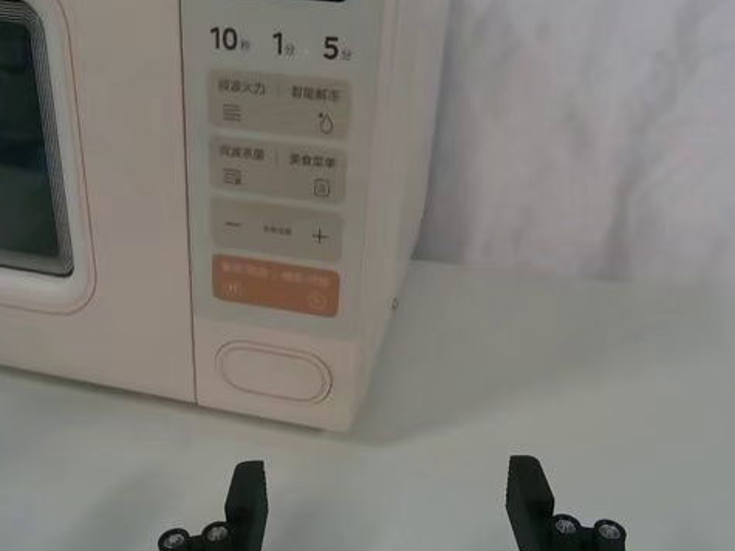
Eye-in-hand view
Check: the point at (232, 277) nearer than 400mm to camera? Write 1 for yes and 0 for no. 1
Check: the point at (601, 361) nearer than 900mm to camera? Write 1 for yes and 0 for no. 1
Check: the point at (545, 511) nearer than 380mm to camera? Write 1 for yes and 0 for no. 1
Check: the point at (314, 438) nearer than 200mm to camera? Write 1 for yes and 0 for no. 0
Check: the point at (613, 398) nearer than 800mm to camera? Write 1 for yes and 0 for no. 1
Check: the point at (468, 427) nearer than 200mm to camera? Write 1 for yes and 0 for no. 0
